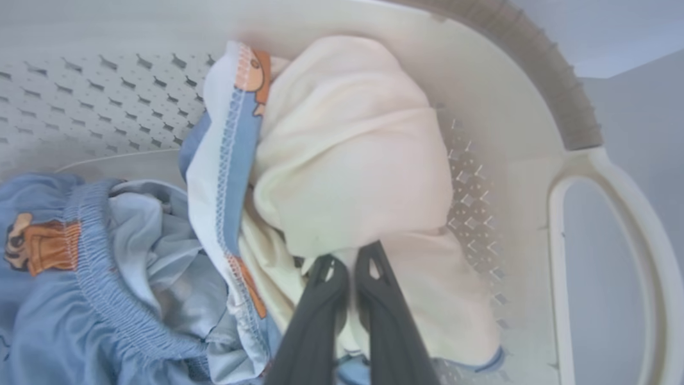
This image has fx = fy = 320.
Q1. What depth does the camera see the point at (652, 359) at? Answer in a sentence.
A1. From where the picture was taken, the point at (652, 359) is about 0.093 m away.

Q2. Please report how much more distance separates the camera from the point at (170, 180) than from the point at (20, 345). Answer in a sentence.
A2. From the camera, the point at (170, 180) is more distant than the point at (20, 345) by 0.060 m.

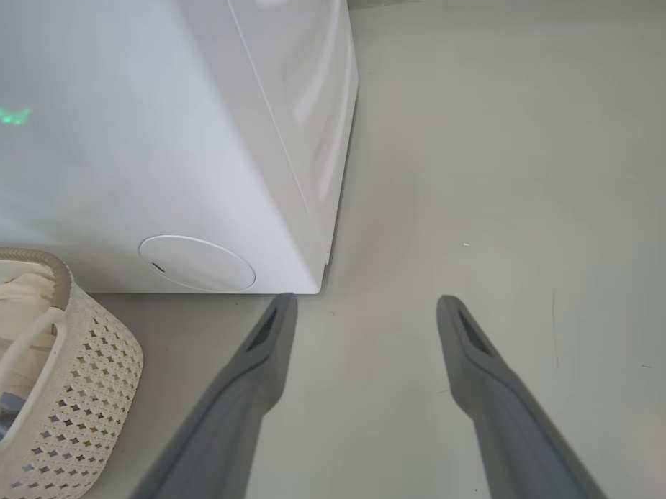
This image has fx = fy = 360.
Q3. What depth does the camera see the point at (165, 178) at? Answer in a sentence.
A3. From where the picture was taken, the point at (165, 178) is about 0.242 m away.

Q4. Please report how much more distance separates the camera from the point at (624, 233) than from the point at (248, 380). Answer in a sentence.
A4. From the camera, the point at (624, 233) is more distant than the point at (248, 380) by 0.283 m.

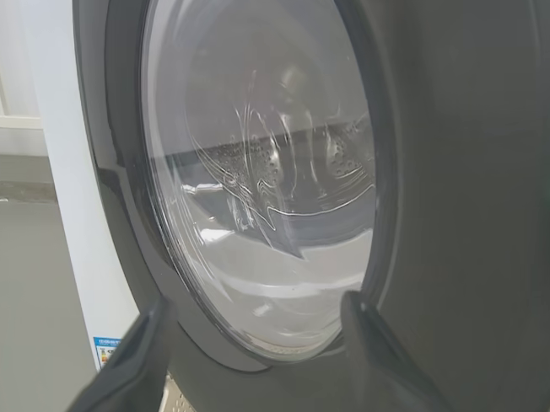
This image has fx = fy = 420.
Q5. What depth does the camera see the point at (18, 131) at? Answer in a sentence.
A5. From where the picture was taken, the point at (18, 131) is about 1.368 m away.

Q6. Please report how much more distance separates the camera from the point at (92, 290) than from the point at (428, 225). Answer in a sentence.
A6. From the camera, the point at (92, 290) is more distant than the point at (428, 225) by 0.424 m.

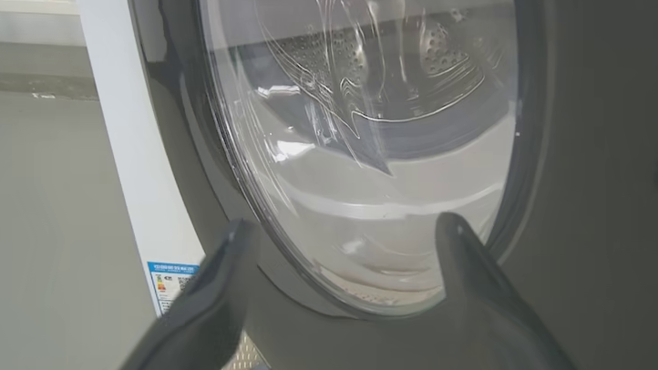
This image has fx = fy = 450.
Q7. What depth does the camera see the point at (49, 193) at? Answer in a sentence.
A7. From where the picture was taken, the point at (49, 193) is about 0.913 m away.

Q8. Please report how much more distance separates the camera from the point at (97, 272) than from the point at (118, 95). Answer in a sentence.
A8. From the camera, the point at (97, 272) is more distant than the point at (118, 95) by 0.295 m.

